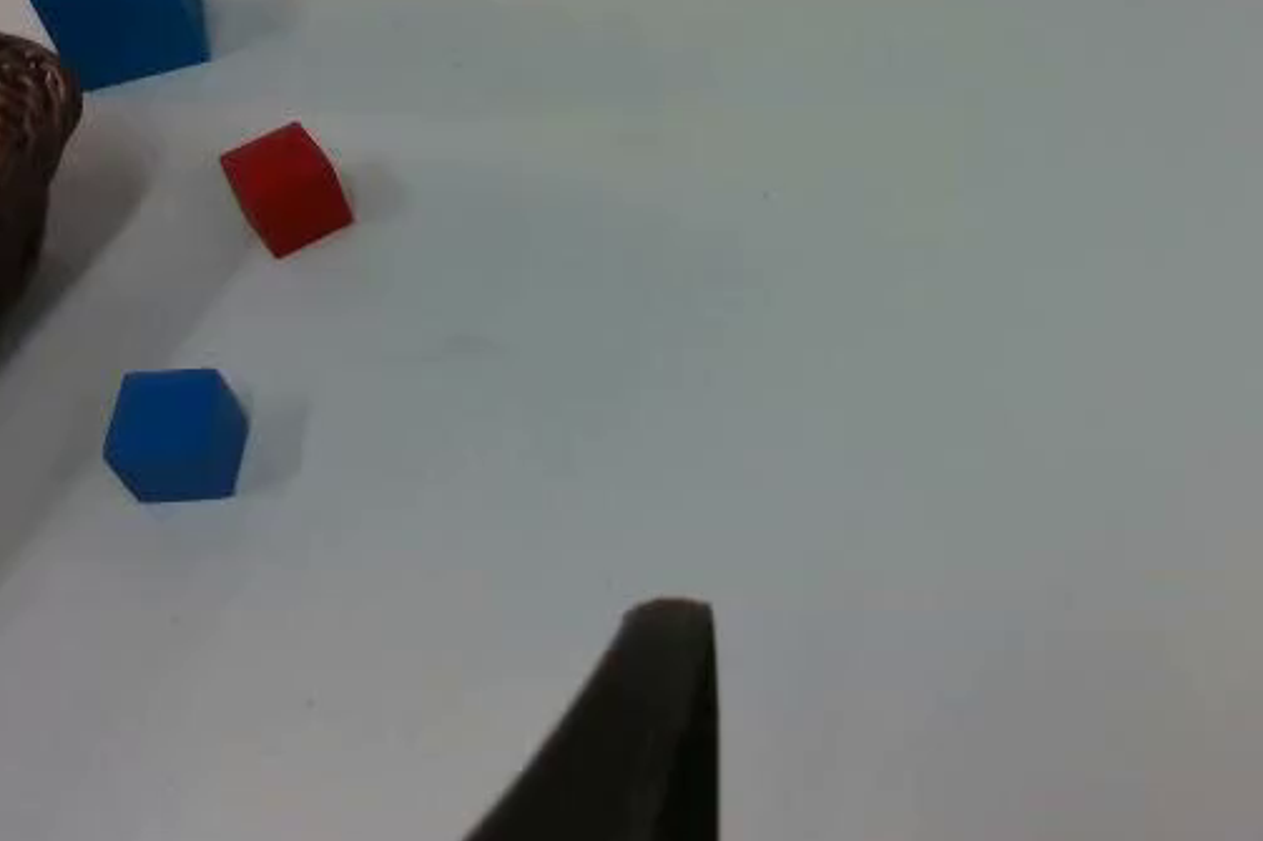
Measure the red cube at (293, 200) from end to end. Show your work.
True span ≈ 3.8 cm
Endpoints: (261, 136), (313, 239)
Apparent span = √((313 − 261)² + (239 − 136)²) = 115 px
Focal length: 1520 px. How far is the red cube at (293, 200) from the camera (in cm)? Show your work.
Distance from the camera = focal length × true span ÷ apparent span = 1520 × 3.8 ÷ 115 = 50.2 cm
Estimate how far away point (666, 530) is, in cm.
44.7
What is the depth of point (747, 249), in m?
0.517
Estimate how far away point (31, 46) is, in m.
0.499
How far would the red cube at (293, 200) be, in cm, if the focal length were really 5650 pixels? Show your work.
Distance from the camera = focal length × true span ÷ apparent span = 5650 × 3.8 ÷ 115 = 186.7 cm
